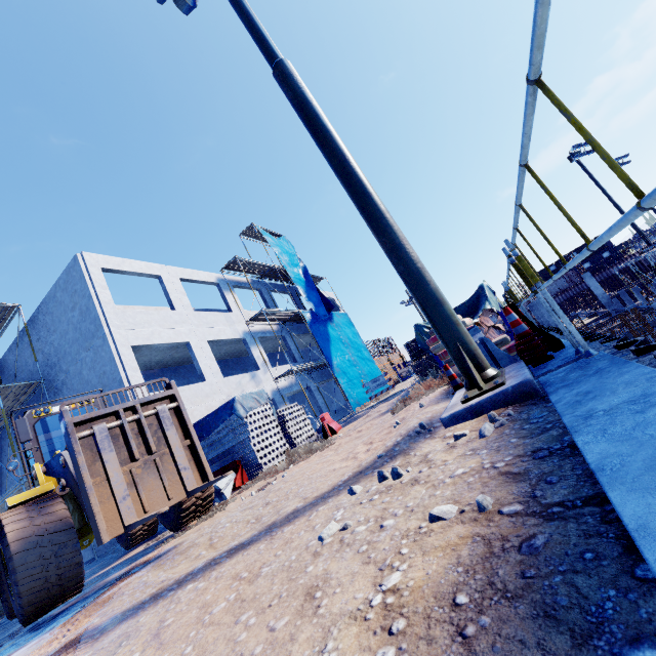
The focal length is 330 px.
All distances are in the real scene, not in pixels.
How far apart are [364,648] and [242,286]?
74.2 feet

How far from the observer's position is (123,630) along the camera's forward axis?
2.70 metres

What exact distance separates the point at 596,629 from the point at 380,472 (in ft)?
7.28

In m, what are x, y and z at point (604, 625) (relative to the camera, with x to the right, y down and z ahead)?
(0.67, 0.72, 0.79)

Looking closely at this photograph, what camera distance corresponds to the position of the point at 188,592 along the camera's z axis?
276 centimetres

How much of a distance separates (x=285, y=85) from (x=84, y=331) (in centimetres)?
1378

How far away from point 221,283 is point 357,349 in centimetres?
1233

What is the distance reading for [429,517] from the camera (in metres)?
1.71

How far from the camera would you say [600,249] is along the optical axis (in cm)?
5450

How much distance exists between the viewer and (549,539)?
115 centimetres

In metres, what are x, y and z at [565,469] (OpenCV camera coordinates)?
(1.12, 0.67, 1.55)

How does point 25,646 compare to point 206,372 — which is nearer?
point 25,646

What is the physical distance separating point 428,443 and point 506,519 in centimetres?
198

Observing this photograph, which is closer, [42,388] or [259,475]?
[259,475]

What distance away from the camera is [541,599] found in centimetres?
95

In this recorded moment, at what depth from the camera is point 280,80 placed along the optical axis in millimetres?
5074

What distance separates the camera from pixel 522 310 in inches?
287

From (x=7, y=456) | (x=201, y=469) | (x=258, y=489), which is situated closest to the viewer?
(x=201, y=469)

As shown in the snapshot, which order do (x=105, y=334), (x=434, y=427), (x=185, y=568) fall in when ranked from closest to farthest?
(x=434, y=427) → (x=185, y=568) → (x=105, y=334)

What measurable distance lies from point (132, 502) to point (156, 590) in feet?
7.89

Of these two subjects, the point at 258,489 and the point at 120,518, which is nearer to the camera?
the point at 120,518

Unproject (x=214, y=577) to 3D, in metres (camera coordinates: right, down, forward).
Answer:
(-0.96, 2.12, 2.79)

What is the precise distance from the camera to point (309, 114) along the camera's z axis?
190 inches
